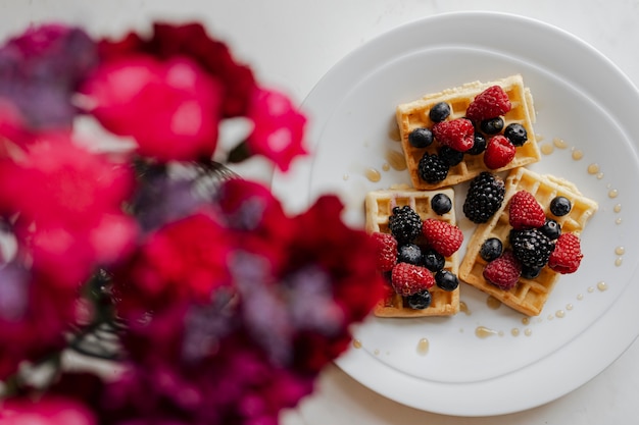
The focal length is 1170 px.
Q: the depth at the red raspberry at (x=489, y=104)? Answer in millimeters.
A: 706
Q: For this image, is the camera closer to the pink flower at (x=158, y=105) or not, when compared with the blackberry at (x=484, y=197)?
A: yes
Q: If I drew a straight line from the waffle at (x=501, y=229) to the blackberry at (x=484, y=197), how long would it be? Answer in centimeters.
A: 3.3
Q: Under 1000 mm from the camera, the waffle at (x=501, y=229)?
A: yes
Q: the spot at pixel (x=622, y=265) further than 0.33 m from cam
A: yes
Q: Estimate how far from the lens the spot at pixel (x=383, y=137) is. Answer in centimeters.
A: 73.7
